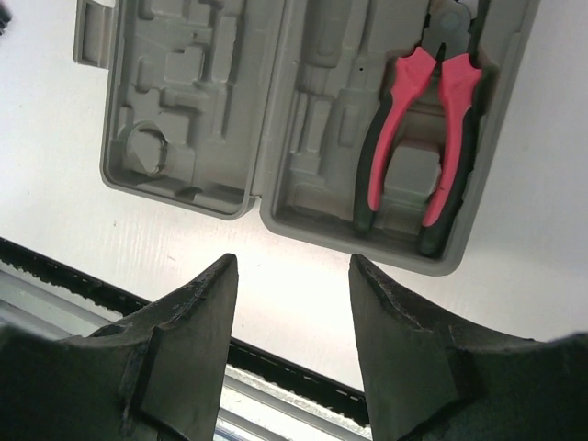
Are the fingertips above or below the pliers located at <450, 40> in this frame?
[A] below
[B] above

[A]

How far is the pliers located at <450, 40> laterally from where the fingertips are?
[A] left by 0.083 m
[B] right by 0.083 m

[B]

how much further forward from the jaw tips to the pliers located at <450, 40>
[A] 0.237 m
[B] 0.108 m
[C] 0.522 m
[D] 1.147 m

[B]

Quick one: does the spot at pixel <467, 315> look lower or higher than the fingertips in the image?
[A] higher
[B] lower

[B]

